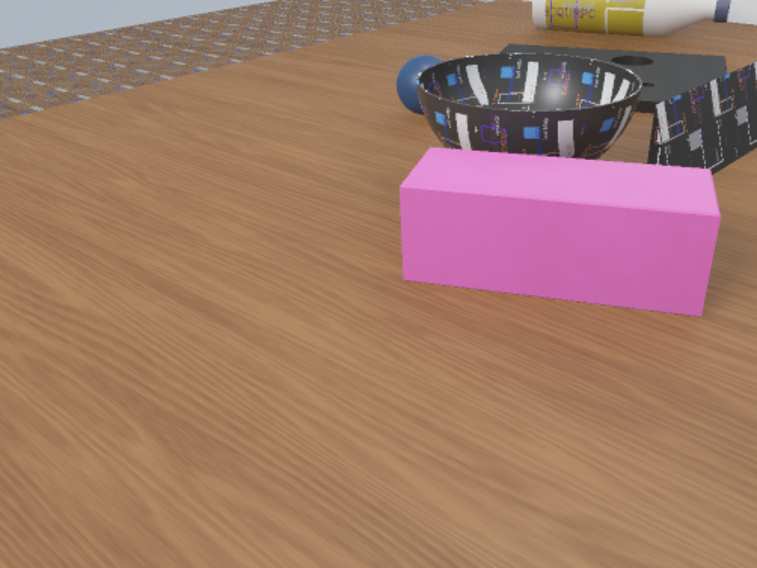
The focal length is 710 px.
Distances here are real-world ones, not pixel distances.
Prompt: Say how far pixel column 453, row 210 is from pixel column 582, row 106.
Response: 184 millimeters.

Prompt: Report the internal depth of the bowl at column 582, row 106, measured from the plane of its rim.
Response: 52 millimeters.

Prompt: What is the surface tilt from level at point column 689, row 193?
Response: 0 deg.

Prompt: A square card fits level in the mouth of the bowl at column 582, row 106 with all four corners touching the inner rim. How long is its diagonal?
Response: 123 millimeters.

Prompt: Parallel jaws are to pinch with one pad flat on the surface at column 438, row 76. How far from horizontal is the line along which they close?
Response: 8 deg.

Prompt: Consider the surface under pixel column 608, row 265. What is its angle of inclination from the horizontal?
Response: 90 deg.

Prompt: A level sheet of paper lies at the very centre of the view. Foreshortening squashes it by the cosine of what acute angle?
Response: 59 deg.

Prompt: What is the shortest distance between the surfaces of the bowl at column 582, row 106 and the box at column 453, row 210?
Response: 25 millimeters.

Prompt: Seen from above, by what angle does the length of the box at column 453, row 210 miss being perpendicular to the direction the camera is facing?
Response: 19 deg.

